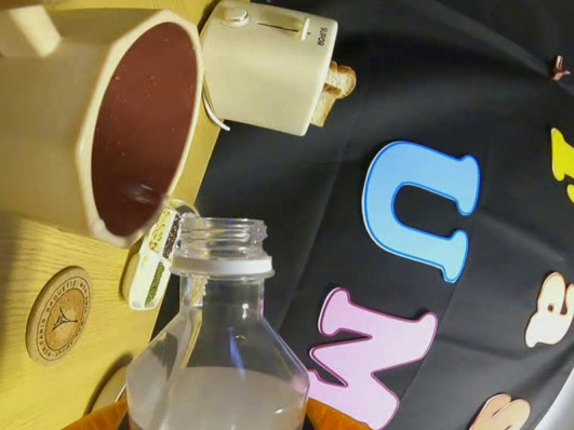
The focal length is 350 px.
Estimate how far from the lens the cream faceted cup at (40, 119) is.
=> 0.052 m
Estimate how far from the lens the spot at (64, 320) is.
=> 0.201 m
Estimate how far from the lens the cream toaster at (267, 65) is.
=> 0.373 m
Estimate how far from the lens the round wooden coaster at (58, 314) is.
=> 0.194 m
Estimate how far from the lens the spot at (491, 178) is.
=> 0.809 m
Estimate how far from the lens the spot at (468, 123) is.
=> 0.825 m
